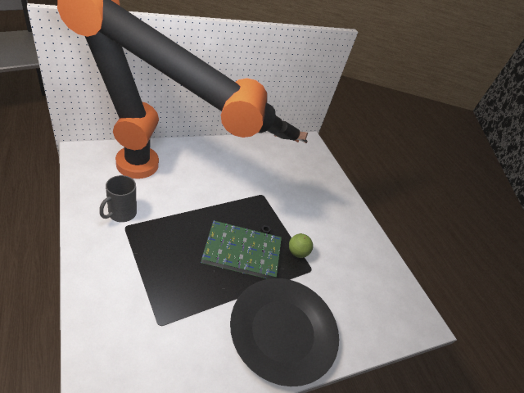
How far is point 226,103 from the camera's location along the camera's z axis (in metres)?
0.859

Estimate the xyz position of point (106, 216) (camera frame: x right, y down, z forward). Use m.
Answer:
(-0.413, 0.053, 1.008)

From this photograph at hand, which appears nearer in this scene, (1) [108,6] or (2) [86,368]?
(2) [86,368]

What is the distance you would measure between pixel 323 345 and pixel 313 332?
41 millimetres

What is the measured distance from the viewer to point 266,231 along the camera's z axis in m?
1.116

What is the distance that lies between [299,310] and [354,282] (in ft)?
0.670

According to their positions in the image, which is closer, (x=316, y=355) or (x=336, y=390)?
(x=316, y=355)

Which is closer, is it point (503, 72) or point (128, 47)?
point (128, 47)

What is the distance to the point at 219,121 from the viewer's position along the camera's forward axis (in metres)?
1.364

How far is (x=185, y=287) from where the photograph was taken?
0.950 m

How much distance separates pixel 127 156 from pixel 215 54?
1.356ft

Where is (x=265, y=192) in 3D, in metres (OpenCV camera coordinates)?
(0.012, -0.012, 1.252)

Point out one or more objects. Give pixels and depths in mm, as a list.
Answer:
- book (242,250): 1043 mm
- plate (284,332): 922 mm

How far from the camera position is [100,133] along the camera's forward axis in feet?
4.065

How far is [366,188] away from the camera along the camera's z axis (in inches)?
108.56

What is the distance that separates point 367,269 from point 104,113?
93.5 centimetres

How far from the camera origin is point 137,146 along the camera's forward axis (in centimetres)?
109.0

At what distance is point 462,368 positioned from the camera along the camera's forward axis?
1.923m
